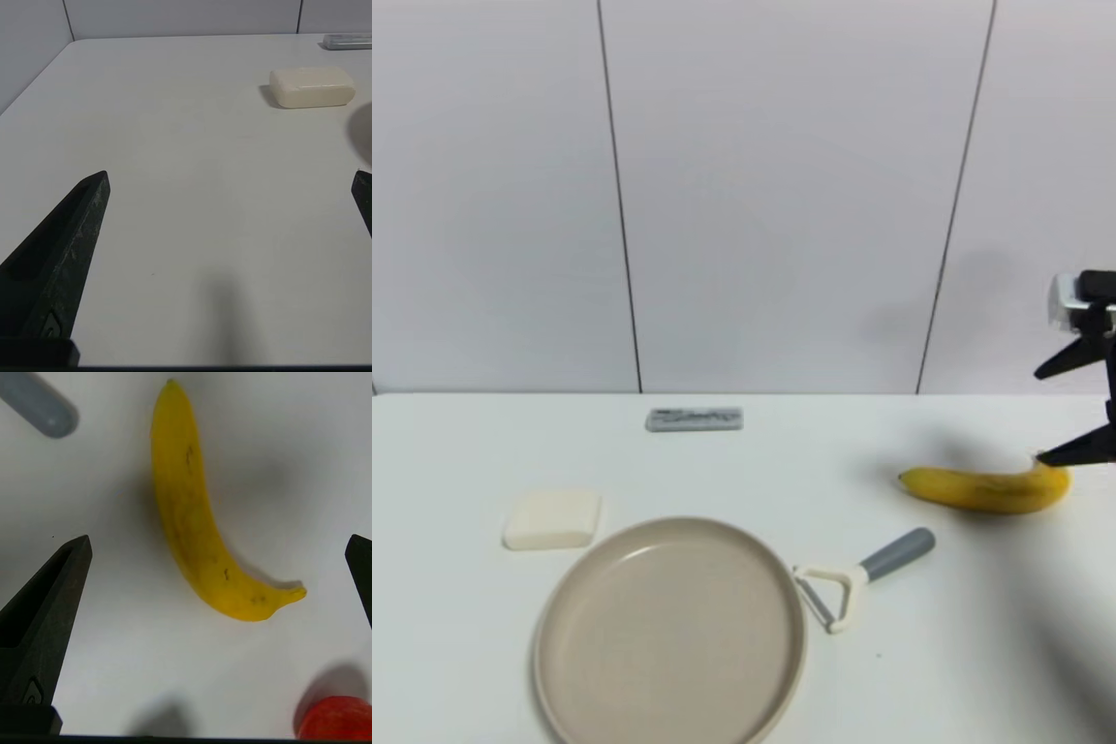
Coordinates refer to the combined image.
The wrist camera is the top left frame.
Length of the cream block near (312,87)? Tell me briefly.
Around 9.5 cm long.

Is the grey case near (364,41) nearer the camera than the cream block near (312,87), or is it the reverse? Tell me briefly.
The cream block is closer.

